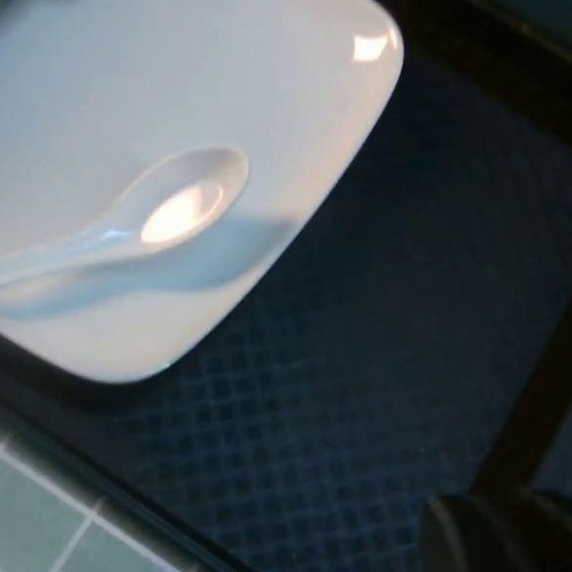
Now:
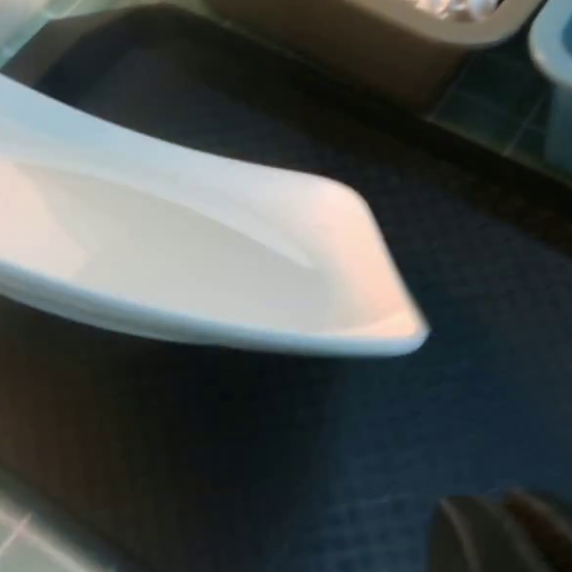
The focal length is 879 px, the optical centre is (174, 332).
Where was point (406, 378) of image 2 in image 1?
[327, 234]
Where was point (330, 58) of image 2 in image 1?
out of view
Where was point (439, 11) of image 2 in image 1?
out of view
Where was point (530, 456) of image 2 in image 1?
[449, 320]
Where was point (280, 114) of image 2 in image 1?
out of view
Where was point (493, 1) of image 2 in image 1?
out of view
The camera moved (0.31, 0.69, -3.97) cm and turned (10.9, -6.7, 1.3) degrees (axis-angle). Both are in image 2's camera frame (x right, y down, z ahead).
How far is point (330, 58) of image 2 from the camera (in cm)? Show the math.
Match in image 1: out of view, so can't triangulate
Estimated depth ≈ 51.7 cm
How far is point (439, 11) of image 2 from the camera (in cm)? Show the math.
Match in image 1: out of view, so can't triangulate
Estimated depth ≈ 45.6 cm
